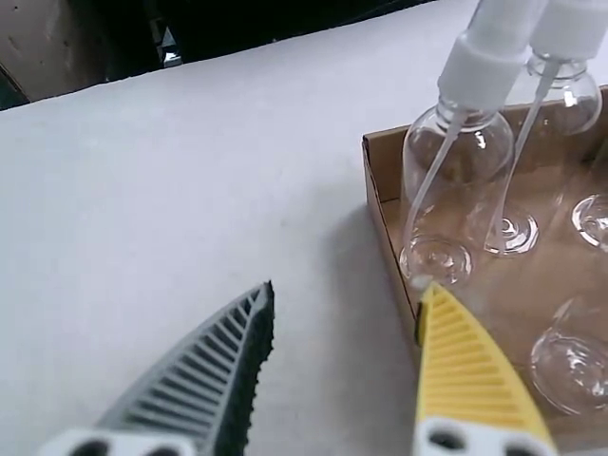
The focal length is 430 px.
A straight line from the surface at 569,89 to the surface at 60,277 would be 292mm long.
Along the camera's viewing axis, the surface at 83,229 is 291mm out.
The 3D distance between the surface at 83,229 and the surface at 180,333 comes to 118mm.
